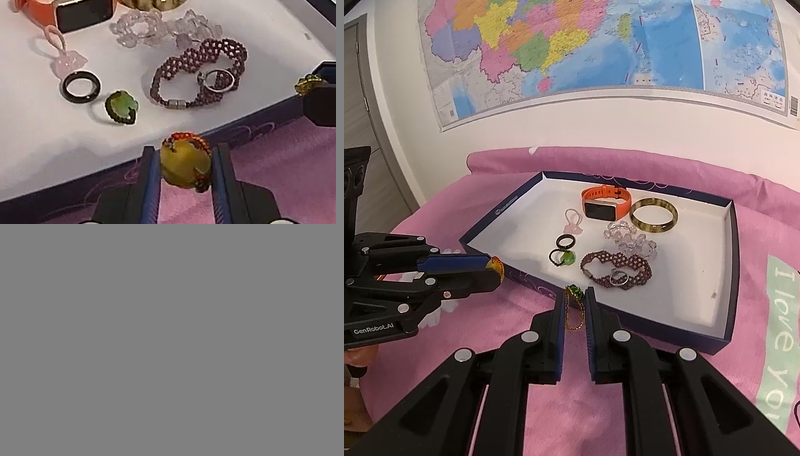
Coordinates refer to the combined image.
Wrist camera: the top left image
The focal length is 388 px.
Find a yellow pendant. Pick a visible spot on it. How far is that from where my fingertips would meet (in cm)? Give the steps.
Where the fingertips would meet: pixel (181, 159), depth ≈ 13.1 cm
Yellow pendant: pixel (182, 162), depth ≈ 12.0 cm
Forward = object depth − fingertip depth = 12.0 − 13.1 = -1.1 cm
Right of the fingertips ≈ 0.0 cm
Down from the fingertips ≈ -0.2 cm
Straight-line distance = √(forward² + right² + down²) = √((-1.1)² + 0.0² + (-0.2)²) = 1.1 cm
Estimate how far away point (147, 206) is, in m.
0.090
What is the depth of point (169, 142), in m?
0.125
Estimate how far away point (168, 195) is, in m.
0.180
